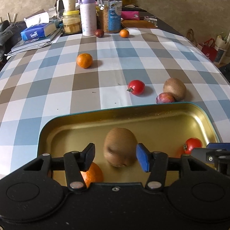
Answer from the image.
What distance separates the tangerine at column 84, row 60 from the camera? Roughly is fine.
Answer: 32 cm.
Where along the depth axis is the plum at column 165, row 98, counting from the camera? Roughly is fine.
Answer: 24 cm.
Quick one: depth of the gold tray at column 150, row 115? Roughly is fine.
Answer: 24 cm.
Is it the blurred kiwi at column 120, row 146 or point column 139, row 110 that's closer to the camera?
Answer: The blurred kiwi at column 120, row 146.
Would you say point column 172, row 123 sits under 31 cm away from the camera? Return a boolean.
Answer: True
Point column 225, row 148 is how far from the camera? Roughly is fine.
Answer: 13 cm.
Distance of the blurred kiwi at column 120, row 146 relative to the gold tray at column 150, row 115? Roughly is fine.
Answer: 10 cm.
